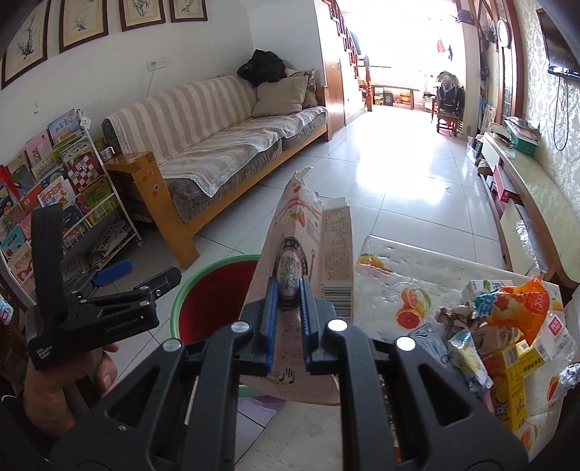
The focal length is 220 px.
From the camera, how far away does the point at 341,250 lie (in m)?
0.157

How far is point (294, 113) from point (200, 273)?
1708 millimetres

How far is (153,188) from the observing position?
77.9cm

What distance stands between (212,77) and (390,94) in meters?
3.687

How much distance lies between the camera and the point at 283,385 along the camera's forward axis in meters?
0.106

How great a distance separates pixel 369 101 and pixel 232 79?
262.5 cm

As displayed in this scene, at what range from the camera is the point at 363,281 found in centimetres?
34.6

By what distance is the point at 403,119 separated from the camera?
111.69 inches

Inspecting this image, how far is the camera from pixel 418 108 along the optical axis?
136.12 inches

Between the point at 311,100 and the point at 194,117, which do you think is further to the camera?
the point at 311,100

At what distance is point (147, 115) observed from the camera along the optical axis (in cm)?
106.3

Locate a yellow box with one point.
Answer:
(511, 395)

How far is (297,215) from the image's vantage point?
140mm

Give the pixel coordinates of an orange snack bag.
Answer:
(522,308)

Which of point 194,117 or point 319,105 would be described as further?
point 319,105

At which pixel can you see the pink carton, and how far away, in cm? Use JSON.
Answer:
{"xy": [308, 232], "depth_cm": 14.6}

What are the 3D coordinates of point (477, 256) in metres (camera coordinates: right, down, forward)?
(0.944, 0.148, 0.807)

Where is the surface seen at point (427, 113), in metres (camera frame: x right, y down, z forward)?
(2.636, -2.146, 3.205)

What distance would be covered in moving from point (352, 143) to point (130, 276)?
217.5 cm

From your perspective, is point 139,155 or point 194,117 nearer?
point 139,155

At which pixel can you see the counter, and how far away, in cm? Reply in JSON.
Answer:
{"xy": [384, 282], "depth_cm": 33.8}
